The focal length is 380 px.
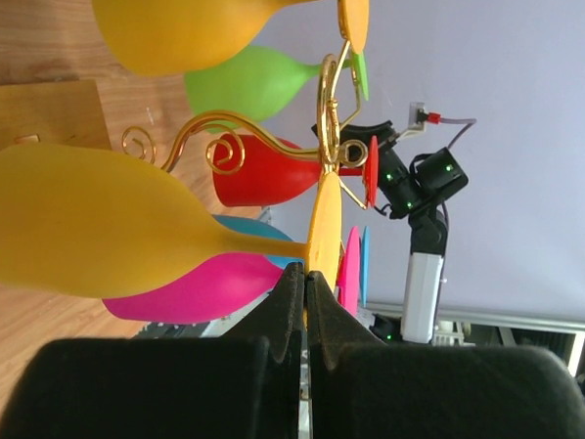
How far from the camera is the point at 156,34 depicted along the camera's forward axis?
0.25 m

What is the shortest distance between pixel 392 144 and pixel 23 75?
0.47 metres

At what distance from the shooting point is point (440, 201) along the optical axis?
0.61 meters

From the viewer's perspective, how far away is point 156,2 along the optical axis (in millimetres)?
239

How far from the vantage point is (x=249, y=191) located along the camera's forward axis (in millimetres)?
417

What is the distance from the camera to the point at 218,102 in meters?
0.37

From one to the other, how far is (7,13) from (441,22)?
752mm

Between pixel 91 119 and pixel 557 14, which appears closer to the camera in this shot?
pixel 91 119

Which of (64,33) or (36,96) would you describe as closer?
(36,96)

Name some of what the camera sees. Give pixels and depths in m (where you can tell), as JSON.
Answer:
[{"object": "yellow bowl", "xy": [84, 234], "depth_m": 0.166}, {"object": "gold scroll", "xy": [226, 151]}]

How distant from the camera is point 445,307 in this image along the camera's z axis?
1.01m

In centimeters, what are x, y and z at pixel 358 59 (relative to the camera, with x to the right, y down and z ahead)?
(5.7, -13.9, 32.8)

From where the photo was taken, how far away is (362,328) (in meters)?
0.08

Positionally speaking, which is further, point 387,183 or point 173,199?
point 387,183

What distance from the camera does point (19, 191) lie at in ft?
0.56

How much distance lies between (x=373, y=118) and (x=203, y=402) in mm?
926

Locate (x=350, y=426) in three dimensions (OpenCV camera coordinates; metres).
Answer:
(0.005, 0.019, 0.034)

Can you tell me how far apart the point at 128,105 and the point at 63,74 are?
0.11 meters
